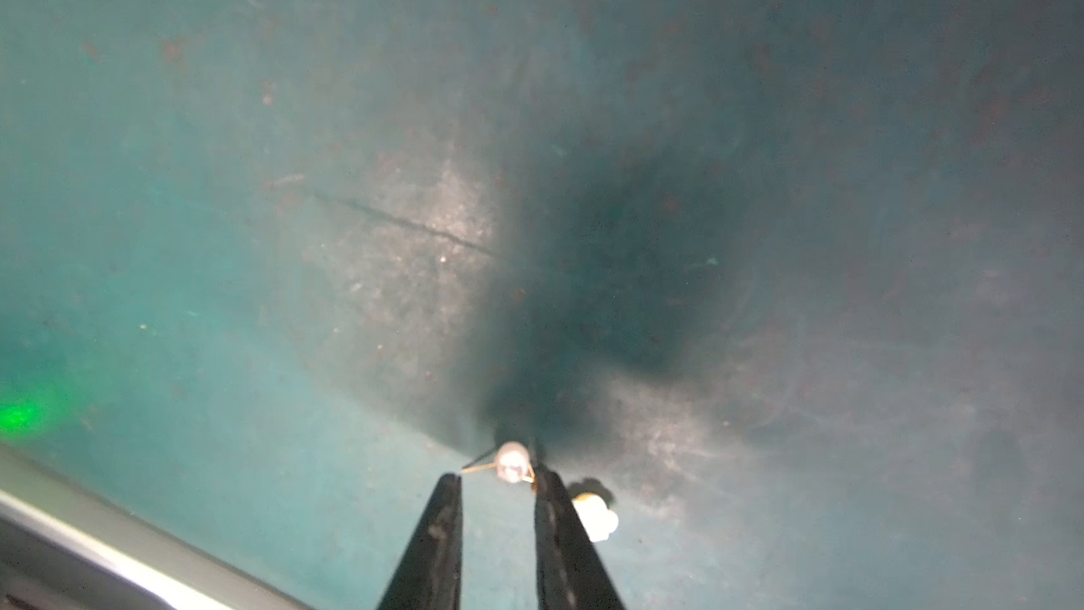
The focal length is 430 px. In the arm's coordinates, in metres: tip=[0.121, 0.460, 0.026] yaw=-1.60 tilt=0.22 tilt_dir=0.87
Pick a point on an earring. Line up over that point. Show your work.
Earring: at (512, 463)
Spot straight below the gripper: (492, 475)
Offset right in the image ≈ 0.005 m
Offset up in the image ≈ 0.004 m
Image right, in the arm's axes = (cos(yaw), sin(yaw)) = (cos(-1.60), sin(-1.60)) = (-0.029, -1.000)
Image up, in the arm's axes = (-sin(yaw), cos(yaw)) = (1.000, -0.029)
Move = offset right × image right + offset up × image up = 0.005 × (-0.029, -1.000) + 0.004 × (1.000, -0.029) = (0.004, -0.005) m
Goal = tip + move = (0.121, 0.460) + (0.004, -0.005) = (0.125, 0.455) m
Distance to move = √(0.004² + (-0.005)²) = 0.006 m
Lined up before moving (within 0.02 m)? 0.006 < 0.02, so yes
